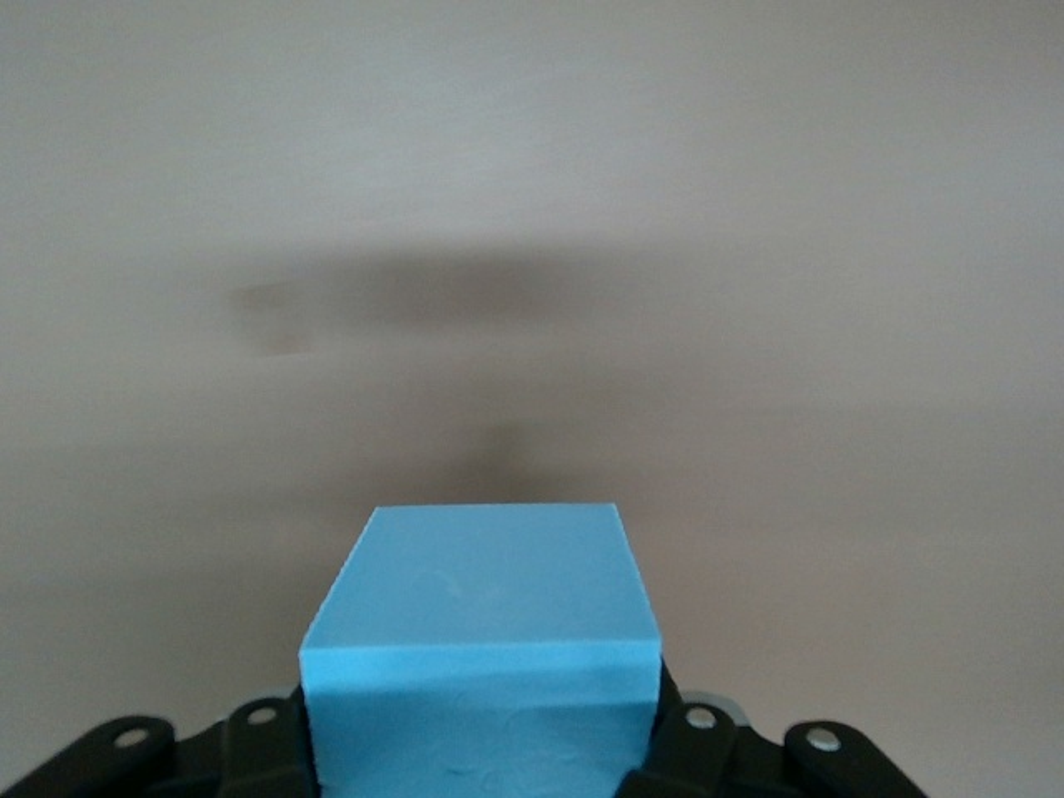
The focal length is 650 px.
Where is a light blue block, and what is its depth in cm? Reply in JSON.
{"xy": [482, 649], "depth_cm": 11.7}
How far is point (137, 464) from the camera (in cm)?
26.3
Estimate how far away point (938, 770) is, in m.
0.358
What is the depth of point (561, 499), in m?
0.290
